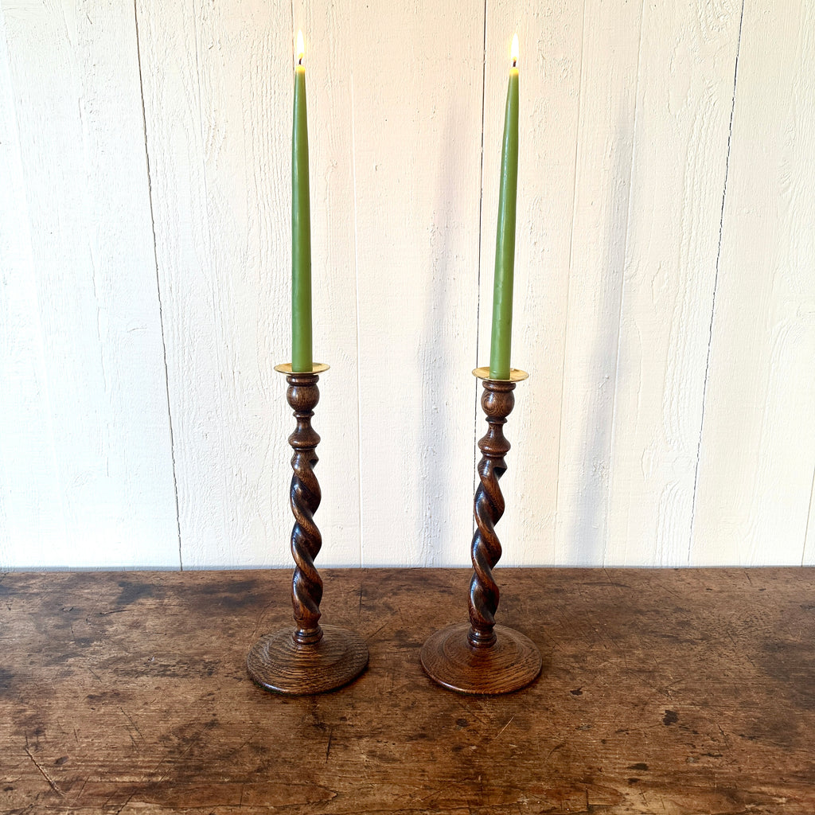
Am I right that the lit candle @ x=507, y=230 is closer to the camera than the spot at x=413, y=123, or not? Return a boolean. true
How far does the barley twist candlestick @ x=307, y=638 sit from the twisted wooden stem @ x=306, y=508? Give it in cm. I'd say 13.3 centimetres.
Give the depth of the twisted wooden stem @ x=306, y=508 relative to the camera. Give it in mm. Looks like 973 millimetres.
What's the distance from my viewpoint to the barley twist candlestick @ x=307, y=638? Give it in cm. Looks like 99.8 centimetres.
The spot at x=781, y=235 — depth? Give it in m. Maybe 1.159 metres.
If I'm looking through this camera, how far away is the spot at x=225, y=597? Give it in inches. I'd estimate 44.4 inches.
